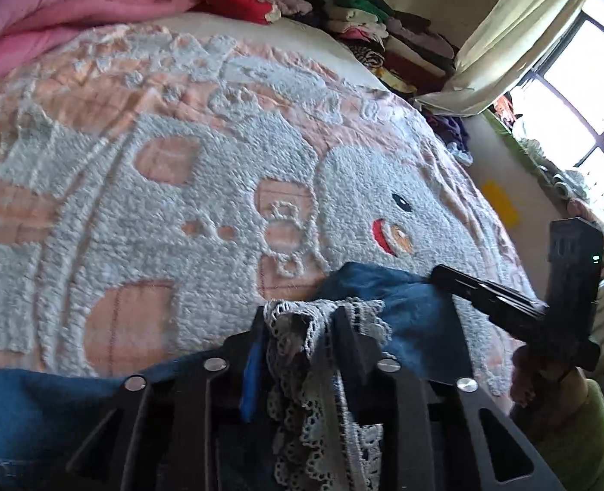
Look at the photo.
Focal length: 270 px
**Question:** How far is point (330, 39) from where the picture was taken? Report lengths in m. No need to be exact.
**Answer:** Somewhere near 1.05 metres.

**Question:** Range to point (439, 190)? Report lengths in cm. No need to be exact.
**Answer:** Around 37 centimetres.

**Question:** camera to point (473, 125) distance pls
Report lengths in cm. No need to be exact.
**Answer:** It's roughly 143 centimetres from the lens.

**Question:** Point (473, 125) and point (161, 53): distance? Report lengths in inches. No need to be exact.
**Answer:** ~75 inches

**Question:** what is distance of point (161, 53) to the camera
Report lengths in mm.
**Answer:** That's 249 millimetres.

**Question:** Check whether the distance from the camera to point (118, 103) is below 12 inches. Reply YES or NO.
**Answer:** YES

